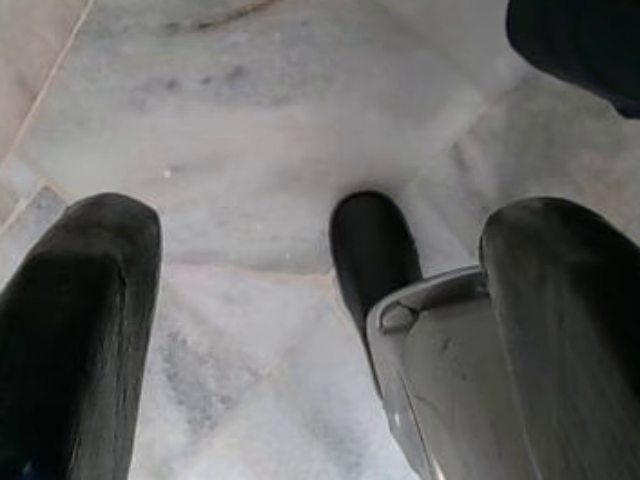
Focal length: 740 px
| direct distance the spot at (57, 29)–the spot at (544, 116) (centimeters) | 43.7 |
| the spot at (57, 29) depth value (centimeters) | 63.6 |
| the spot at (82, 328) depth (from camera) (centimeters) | 6.6 |
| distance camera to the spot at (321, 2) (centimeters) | 62.7 |
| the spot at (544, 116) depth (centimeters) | 63.5 |
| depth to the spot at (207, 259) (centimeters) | 66.3 |
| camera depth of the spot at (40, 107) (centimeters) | 64.7 |
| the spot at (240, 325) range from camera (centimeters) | 66.9 |
